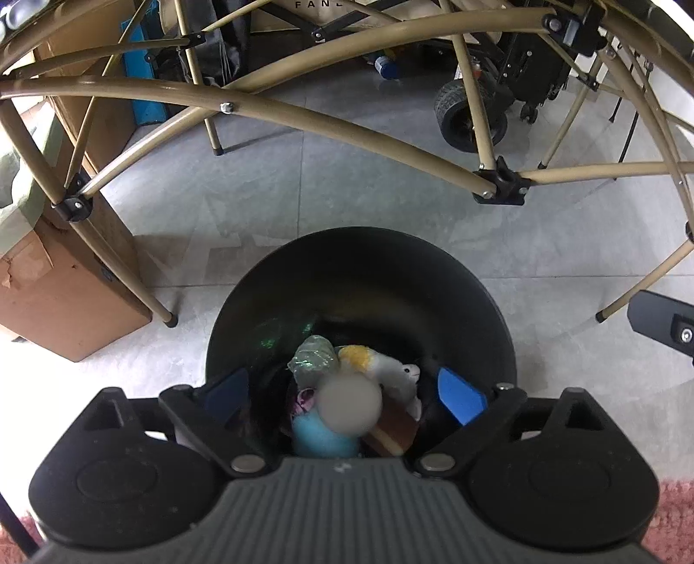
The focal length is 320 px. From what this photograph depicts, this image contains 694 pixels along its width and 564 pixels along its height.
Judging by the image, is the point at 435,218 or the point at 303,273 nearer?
the point at 303,273

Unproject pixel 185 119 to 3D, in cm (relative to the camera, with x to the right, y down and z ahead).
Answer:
(-10.8, -11.5, 17.7)

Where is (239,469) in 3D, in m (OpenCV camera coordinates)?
(-0.022, 0.037, 0.057)

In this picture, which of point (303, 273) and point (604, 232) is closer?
point (303, 273)

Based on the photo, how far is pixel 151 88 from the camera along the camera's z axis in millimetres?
138

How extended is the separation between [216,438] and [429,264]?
22.8 centimetres

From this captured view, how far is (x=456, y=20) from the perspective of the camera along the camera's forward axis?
12.3 centimetres

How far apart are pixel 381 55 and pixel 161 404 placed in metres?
1.134

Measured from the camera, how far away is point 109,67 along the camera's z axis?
240 mm

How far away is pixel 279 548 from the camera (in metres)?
0.038

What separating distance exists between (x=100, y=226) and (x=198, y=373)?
291mm

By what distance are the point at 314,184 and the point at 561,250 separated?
22.06 inches

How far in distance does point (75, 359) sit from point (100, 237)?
1.096ft

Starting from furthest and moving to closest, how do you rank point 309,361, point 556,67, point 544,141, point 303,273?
1. point 544,141
2. point 556,67
3. point 309,361
4. point 303,273

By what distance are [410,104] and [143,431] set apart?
3.132 ft

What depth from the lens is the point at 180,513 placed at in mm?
41

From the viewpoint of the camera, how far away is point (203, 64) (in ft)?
1.662

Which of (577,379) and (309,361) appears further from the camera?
(577,379)

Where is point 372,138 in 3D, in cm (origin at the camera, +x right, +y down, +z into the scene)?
(1.7, -9.7, 19.1)

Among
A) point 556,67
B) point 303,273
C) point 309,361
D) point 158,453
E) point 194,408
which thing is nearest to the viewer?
point 158,453

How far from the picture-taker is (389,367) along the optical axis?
40.4cm

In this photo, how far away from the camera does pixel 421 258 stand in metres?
0.264

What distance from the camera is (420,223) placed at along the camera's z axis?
0.608m
